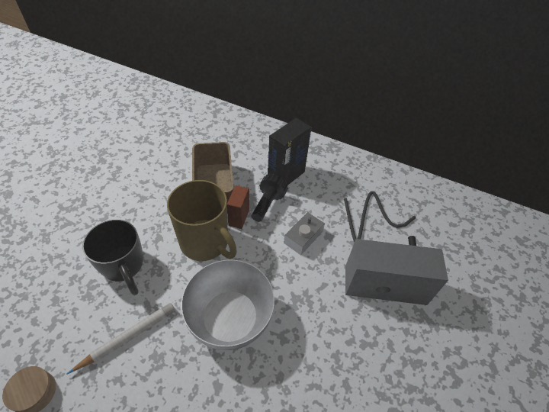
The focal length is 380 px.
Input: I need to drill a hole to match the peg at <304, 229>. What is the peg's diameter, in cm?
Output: roughly 1.8 cm
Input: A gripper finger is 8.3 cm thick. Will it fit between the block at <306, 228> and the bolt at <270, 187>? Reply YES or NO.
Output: NO
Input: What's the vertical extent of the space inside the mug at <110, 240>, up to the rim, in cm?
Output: roughly 6.1 cm
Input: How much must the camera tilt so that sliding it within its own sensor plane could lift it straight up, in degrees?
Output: roughly 51 deg
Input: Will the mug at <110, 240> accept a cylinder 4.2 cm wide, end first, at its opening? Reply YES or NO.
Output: YES
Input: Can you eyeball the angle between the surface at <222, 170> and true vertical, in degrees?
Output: roughly 90 deg
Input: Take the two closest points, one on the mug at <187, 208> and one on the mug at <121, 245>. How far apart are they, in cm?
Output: roughly 4.9 cm
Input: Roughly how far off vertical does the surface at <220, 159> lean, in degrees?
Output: roughly 1 deg
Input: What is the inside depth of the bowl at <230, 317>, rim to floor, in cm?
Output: roughly 5.1 cm
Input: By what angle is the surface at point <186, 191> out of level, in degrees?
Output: roughly 89 deg
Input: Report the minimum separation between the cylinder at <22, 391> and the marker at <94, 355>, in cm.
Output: roughly 1.5 cm
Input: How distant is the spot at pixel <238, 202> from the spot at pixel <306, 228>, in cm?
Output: roughly 11.4 cm
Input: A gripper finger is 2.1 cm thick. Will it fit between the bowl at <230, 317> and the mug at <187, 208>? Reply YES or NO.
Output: NO
